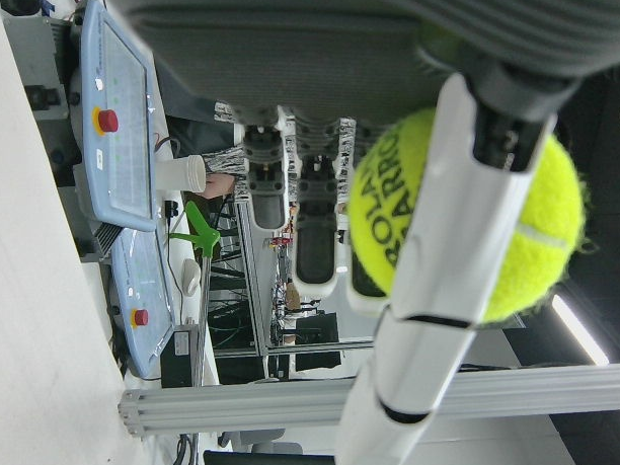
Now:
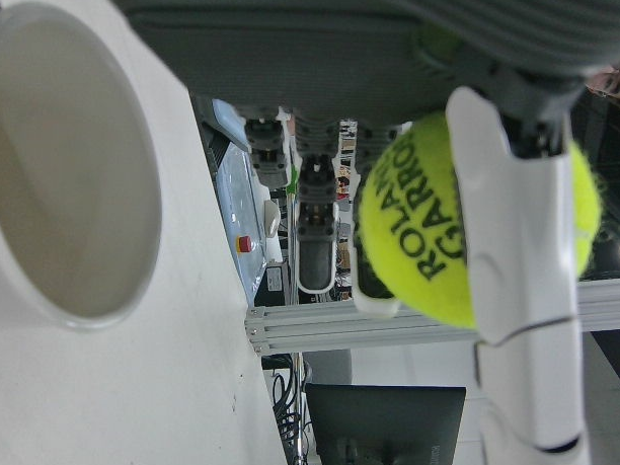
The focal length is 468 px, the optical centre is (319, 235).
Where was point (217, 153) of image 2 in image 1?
[106, 239]
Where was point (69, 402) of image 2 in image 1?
out of view
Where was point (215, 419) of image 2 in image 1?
out of view
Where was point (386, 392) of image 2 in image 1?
[281, 461]
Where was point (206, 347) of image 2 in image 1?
[57, 444]
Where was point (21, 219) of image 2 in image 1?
out of view
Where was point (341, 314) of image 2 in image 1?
[212, 400]
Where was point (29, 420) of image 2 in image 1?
out of view
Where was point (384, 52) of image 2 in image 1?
on the gripper
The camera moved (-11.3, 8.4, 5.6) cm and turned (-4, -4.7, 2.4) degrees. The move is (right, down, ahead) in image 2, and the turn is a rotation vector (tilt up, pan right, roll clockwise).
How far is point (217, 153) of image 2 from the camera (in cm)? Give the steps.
In image 1: (106, 239)
Lens distortion: small
With the camera's turn undone = (106, 239) rotated by (4, 4.7, -2.4) degrees = (150, 215)
Parallax in x = 150 - 217 = -67 px
Pixels from centre = 150 - 319 = -169 px
Depth = (focal length * move right - pixels from centre * move ahead) / parallax = (468 * (-11.3) - (-169) * 5.6) / (-67) = (-5288.4 - (-946.4)) / (-67) = -4342 / (-67) = 64.8 cm
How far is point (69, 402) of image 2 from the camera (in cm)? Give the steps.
In image 1: out of view, so can't triangulate
Depth by eye ≈ 25.8 cm
